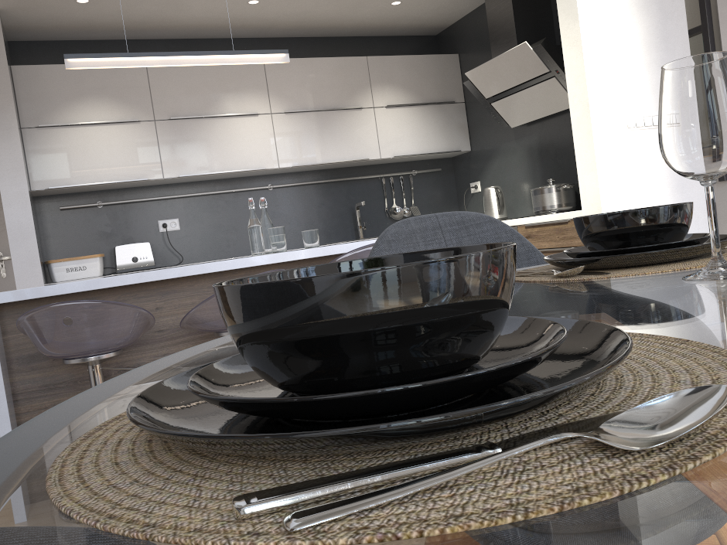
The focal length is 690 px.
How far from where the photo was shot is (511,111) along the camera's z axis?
4837 mm

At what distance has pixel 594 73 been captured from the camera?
3516 mm

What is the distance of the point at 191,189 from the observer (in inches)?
200

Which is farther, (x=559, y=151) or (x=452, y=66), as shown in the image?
(x=452, y=66)

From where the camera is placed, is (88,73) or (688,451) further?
(88,73)

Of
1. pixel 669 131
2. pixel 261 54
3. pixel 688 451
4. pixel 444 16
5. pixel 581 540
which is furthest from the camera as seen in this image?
pixel 444 16

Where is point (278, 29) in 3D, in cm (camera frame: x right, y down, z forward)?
(-64, -183, 517)

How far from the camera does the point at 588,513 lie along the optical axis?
0.20 m

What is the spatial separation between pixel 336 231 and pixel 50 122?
2.20 meters

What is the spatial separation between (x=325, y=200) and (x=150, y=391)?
5156 millimetres

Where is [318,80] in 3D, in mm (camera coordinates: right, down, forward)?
(-338, -1435, 5137)

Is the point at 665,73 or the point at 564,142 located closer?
the point at 665,73

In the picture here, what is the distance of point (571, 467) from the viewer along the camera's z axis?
0.77 ft

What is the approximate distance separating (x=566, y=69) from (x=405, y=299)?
12.0 ft

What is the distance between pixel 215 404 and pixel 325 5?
486cm

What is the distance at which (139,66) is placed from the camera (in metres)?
3.04

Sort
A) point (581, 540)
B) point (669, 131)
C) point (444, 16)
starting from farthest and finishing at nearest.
point (444, 16)
point (669, 131)
point (581, 540)

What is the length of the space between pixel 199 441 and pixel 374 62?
533 cm

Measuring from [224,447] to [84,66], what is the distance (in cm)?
307

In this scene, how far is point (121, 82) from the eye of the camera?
460 centimetres

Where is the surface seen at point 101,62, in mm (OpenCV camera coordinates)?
(-1132, -910, 2977)

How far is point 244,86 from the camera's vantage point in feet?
16.2

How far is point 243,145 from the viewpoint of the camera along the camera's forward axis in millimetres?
4914
